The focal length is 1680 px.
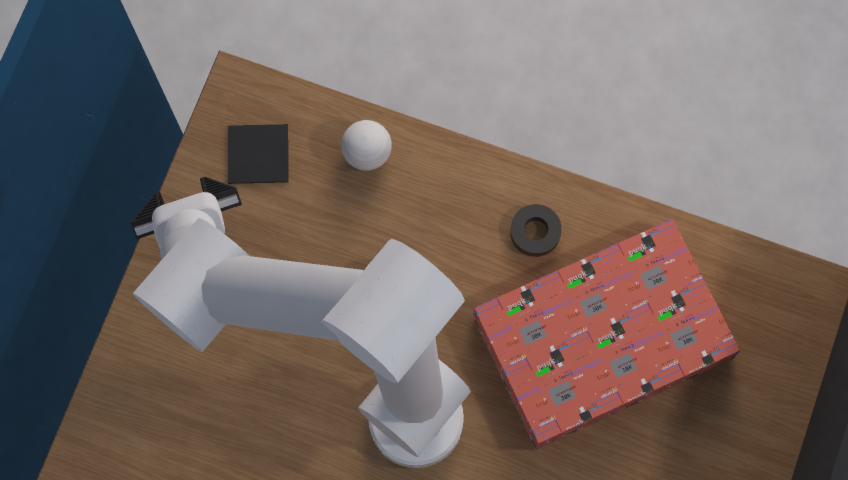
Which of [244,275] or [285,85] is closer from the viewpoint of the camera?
[244,275]

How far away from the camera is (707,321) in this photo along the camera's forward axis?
2130 millimetres

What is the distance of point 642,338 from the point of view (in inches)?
83.67

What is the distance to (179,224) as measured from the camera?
68.91 inches

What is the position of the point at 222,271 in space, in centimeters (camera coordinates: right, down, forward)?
(-19.7, 3.1, 163.5)

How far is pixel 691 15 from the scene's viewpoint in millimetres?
3163

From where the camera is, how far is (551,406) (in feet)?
6.903

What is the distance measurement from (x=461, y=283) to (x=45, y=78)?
1.948 ft

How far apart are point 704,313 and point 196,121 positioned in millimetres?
724

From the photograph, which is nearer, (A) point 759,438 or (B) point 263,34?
(A) point 759,438

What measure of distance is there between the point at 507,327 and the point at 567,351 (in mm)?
82

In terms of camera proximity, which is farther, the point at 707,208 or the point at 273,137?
the point at 707,208

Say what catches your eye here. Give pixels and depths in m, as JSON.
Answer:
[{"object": "ball", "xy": [366, 145], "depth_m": 2.187}]

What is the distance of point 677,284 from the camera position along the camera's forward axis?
2.143 meters

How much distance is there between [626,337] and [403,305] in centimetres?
66.4

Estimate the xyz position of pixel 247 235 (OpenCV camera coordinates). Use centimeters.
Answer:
(-23.4, -0.6, 222.5)

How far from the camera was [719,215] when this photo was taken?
3062 millimetres

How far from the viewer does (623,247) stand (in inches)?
84.88
